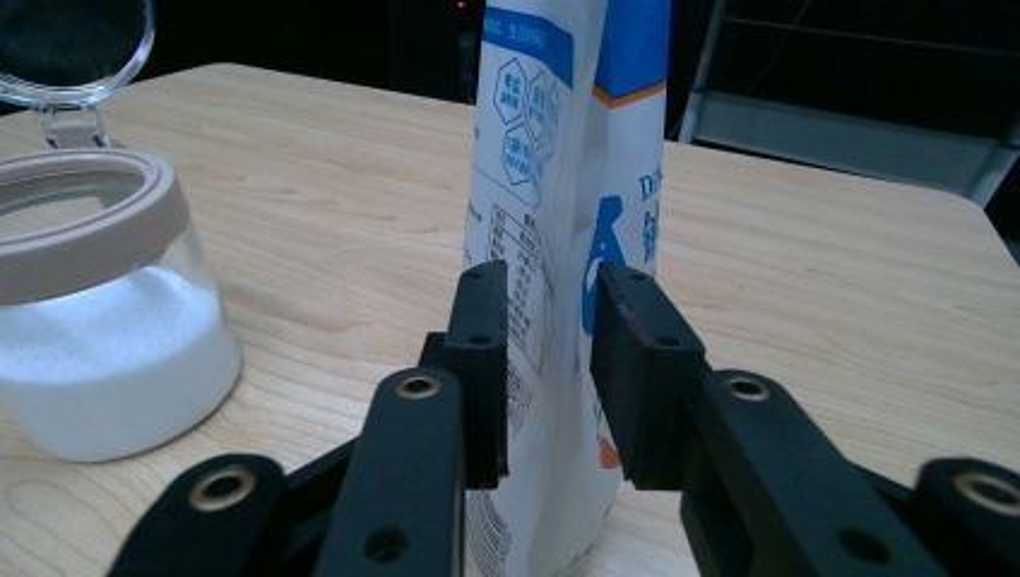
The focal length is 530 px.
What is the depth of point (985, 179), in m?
1.26
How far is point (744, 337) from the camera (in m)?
0.26
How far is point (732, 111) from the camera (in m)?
1.50
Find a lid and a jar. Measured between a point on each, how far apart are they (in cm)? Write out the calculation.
Lid: pixel (126, 222), depth ≈ 15.8 cm
Jar: pixel (119, 344), depth ≈ 17.2 cm
Difference in the image plane ≈ 4.1 cm
Depth difference = 17.2 − 15.8 = 1.4 cm
Distance = √(difference in the image plane² + depth difference²) = √(4.1² + 1.4²) = 4.3 cm
